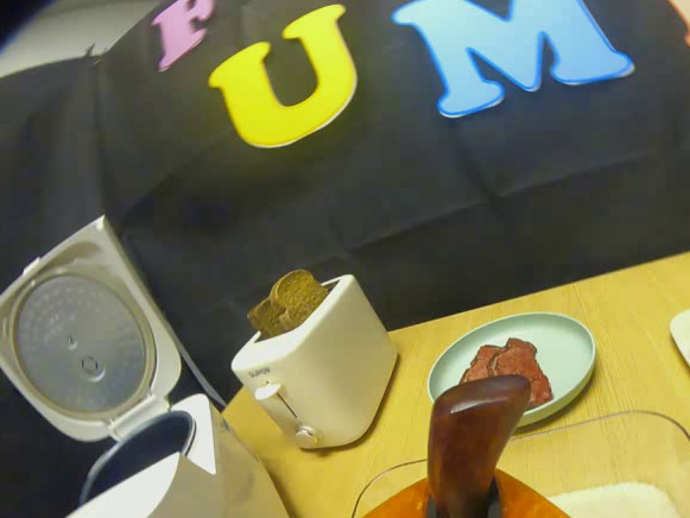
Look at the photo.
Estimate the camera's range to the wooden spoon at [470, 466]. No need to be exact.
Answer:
approx. 3 inches
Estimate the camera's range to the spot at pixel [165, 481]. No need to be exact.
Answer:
approx. 8 inches
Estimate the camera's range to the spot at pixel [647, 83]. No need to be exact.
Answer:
approx. 16 inches
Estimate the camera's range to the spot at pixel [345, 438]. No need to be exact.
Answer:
approx. 17 inches
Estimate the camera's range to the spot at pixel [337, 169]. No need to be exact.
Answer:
approx. 27 inches
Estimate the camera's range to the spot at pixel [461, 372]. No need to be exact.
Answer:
approx. 18 inches
